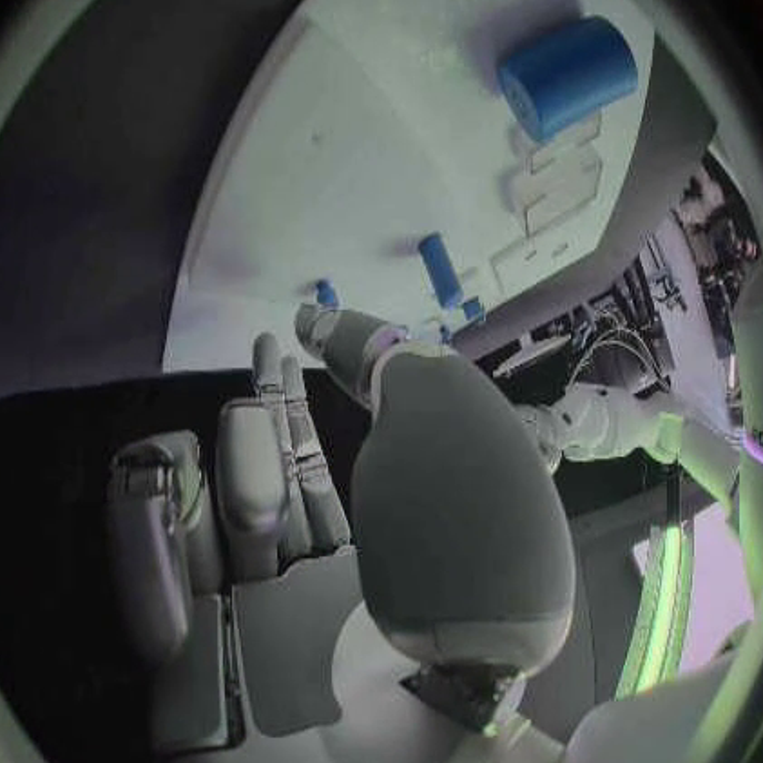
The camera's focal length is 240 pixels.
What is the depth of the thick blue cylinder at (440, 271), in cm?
13.3
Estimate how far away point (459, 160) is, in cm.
10.0
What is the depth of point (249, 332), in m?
0.185
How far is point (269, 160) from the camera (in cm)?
7.4
